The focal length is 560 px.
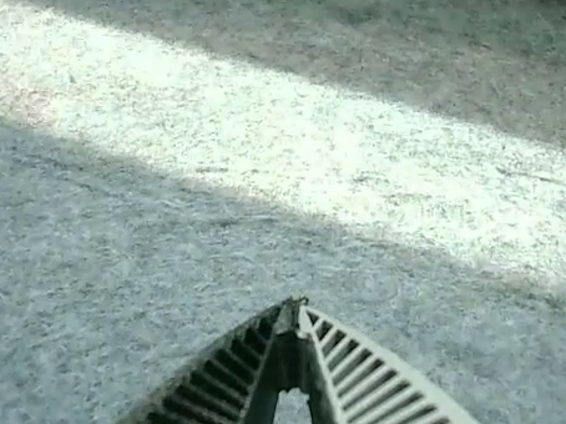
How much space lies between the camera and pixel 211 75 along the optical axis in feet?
0.874

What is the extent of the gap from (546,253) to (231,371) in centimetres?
16.5

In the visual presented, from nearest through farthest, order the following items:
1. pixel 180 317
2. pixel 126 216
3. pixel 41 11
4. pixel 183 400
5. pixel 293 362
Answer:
pixel 183 400
pixel 293 362
pixel 180 317
pixel 126 216
pixel 41 11

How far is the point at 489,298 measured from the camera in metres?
0.208

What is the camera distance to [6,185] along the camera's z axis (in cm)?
22.3

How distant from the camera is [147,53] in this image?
27.2 centimetres

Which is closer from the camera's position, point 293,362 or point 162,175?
point 293,362

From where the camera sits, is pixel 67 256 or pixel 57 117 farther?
pixel 57 117

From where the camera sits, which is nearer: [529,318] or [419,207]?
[529,318]

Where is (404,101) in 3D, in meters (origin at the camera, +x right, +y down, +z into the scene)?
(0.058, -0.053, 0.267)

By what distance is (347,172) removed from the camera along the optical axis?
0.784 feet

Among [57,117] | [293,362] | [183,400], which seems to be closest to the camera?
[183,400]

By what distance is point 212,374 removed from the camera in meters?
0.105

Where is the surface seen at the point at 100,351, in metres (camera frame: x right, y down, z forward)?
(-0.059, 0.046, 0.189)

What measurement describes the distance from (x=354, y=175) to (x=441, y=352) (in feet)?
0.272

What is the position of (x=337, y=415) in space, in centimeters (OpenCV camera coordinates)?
(0.9, 3.4, 9.3)

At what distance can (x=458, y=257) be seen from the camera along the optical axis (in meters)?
0.218

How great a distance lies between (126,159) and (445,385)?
0.496 feet

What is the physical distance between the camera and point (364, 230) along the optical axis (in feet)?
0.730

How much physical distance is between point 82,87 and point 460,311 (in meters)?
0.185

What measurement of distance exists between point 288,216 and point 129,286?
0.213ft

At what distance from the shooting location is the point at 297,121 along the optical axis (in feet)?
0.833

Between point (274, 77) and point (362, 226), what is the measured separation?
90 mm
